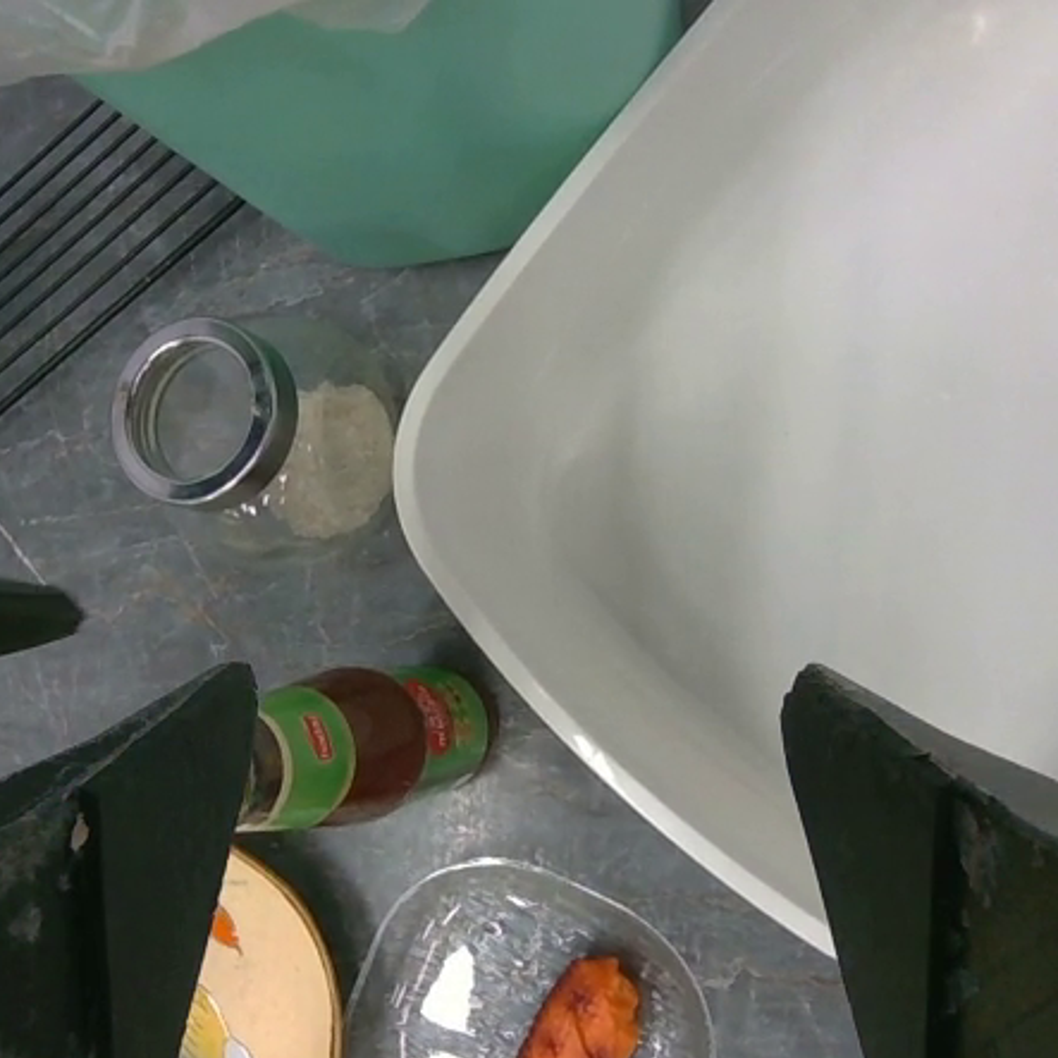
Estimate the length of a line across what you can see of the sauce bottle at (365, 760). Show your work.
Real size ~ 4.9 cm
Endpoints: (358, 669), (370, 819)
Size in the image = sqrt((370 - 358)**2 + (819 - 669)**2) = 150 px
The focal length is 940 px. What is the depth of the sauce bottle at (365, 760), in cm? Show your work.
Distance = focal length * real size / size in the image = 940 * 4.9 / 150 = 30.7 cm
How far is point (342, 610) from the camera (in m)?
0.421
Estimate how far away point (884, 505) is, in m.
0.359
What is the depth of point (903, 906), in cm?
10.4
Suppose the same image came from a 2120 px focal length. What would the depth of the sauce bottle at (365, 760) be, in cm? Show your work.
Distance = focal length * real size / size in the image = 2120 * 4.9 / 150 = 69.3 cm
